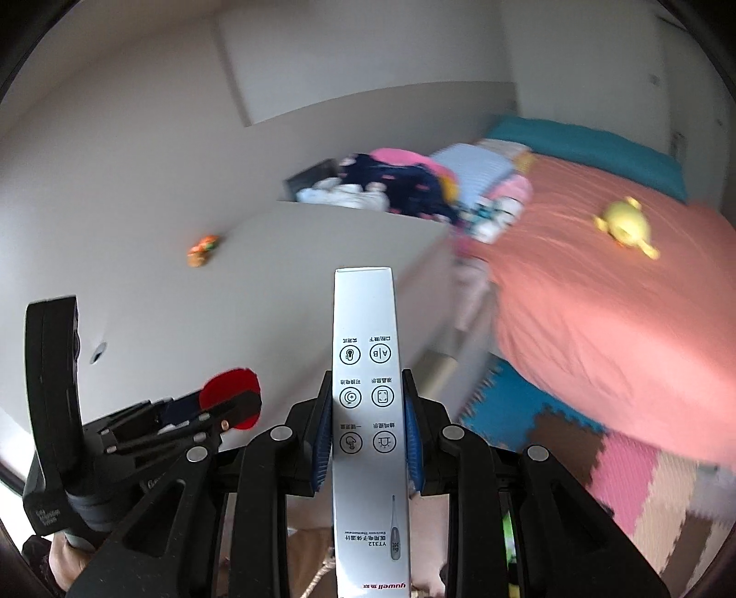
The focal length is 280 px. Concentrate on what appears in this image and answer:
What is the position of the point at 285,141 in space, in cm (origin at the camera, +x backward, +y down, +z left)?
(-61.2, -43.5, 21.4)

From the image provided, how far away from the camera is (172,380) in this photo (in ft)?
0.96

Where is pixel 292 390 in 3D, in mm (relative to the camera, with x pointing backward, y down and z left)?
(-249, 74, 71)

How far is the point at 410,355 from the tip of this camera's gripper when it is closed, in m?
0.30

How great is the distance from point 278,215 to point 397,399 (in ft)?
1.88

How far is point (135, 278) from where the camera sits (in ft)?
1.51

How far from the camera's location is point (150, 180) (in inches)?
16.14

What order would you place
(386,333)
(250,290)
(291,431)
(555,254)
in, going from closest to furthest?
(291,431) → (386,333) → (250,290) → (555,254)

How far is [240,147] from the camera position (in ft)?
1.76

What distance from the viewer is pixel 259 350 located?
293 millimetres

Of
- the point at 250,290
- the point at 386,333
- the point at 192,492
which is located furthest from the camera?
the point at 250,290

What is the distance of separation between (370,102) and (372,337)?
0.94m

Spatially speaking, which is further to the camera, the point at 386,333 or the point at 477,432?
the point at 477,432

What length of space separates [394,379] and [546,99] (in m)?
2.86

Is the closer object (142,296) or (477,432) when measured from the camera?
(142,296)

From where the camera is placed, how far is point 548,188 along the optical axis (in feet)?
3.12

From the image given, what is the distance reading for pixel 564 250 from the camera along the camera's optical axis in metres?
0.68

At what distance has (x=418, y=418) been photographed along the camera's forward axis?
0.279 ft

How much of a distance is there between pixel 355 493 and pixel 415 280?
0.945 ft

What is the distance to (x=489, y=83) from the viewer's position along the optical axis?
49.54 inches

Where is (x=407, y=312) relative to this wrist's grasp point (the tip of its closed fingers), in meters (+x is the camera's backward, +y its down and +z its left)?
(-0.232, -0.034, -0.049)

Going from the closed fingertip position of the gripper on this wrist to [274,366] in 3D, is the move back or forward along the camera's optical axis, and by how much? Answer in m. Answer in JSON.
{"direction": "forward", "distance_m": 0.142}

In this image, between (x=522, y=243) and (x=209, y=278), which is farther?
(x=522, y=243)

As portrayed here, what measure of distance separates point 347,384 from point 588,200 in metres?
1.28

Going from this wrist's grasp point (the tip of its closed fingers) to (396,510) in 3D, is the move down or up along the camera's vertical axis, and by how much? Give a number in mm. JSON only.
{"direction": "down", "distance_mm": 35}

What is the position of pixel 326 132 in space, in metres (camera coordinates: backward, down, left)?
(-0.684, -0.509, 0.120)

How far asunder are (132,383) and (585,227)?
4.122 feet
